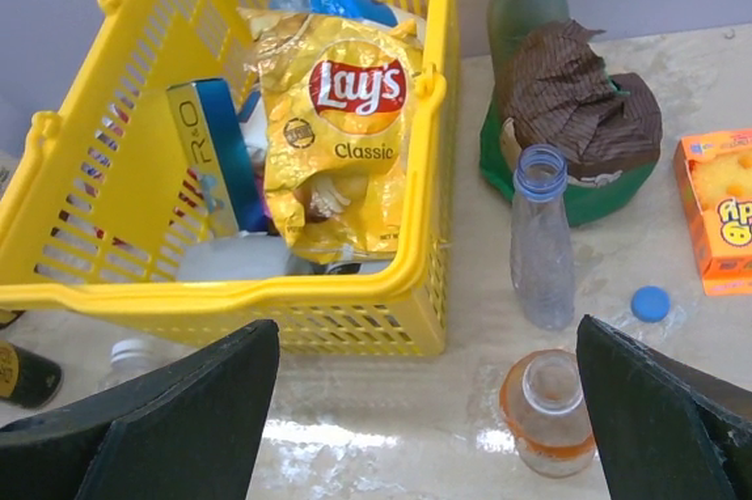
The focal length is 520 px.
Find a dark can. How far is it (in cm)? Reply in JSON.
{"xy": [30, 377], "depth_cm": 54.5}
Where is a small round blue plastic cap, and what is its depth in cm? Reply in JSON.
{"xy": [650, 301], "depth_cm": 46.6}
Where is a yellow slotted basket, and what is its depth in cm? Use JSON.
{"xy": [100, 207], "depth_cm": 42.5}
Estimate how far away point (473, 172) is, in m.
0.585
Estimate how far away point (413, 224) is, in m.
0.282
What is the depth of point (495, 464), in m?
0.446
